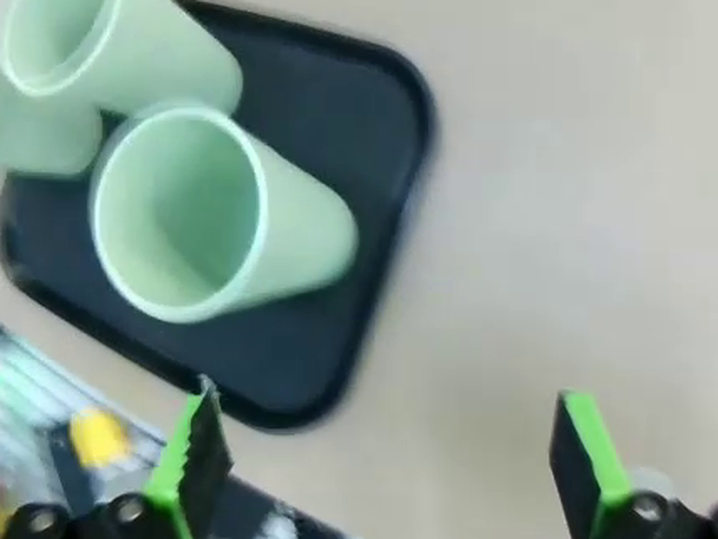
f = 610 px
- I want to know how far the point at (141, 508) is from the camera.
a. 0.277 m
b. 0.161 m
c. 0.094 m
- c
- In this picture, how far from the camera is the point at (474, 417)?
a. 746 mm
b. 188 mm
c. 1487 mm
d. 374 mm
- d
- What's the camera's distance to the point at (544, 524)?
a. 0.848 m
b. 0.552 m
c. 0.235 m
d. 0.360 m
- d
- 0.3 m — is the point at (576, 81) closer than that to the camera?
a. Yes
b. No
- b
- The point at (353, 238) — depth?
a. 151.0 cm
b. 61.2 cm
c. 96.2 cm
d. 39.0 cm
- d
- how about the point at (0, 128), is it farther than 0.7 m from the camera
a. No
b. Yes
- a
